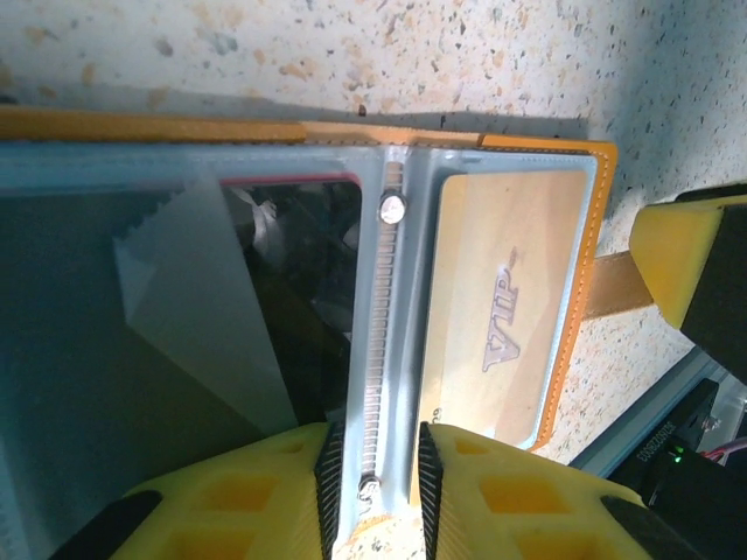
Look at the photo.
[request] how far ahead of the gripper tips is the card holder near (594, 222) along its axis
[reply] 60 mm.
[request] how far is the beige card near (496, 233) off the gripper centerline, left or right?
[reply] Right by 27 mm.
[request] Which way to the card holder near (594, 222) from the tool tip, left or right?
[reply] Right.
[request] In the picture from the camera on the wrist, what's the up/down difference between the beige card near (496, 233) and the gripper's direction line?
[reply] Up by 33 mm.
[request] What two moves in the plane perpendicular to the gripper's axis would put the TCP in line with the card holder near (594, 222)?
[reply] Right by 63 mm / up by 27 mm.
